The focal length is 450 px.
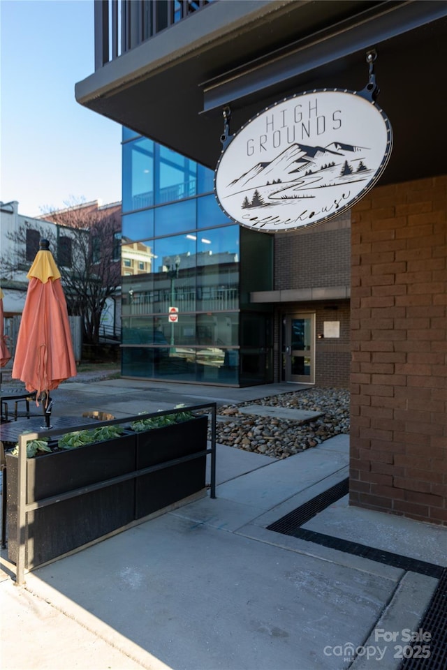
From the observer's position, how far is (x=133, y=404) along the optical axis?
10195 millimetres

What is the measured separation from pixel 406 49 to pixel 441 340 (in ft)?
7.53

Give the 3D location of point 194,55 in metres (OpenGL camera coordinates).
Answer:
(-0.18, 1.71, -2.78)

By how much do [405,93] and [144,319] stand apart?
1372cm

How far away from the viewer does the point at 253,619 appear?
8.45 ft

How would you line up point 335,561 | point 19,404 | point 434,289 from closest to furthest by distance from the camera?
point 335,561
point 434,289
point 19,404

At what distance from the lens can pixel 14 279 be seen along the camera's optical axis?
84.9 feet

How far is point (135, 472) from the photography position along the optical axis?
12.0ft

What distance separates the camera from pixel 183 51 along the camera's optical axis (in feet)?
9.09

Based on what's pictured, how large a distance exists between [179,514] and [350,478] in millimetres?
1640

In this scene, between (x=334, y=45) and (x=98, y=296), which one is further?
(x=98, y=296)

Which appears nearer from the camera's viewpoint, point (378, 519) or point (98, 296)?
point (378, 519)

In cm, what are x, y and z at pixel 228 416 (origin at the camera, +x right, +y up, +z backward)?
(9, -158, -885)

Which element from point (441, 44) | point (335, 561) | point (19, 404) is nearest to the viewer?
point (441, 44)

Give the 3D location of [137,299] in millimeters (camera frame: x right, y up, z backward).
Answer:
(-3083, 1261, -16250)

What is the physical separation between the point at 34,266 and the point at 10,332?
59.8ft

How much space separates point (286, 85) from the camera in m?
2.86

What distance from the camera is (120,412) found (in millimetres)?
9070

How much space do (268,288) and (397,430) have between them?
35.3ft

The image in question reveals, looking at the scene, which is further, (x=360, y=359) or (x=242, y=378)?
(x=242, y=378)

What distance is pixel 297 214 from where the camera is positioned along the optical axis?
254cm

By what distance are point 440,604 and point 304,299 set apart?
1078cm

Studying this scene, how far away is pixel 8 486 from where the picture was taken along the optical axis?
3227 mm
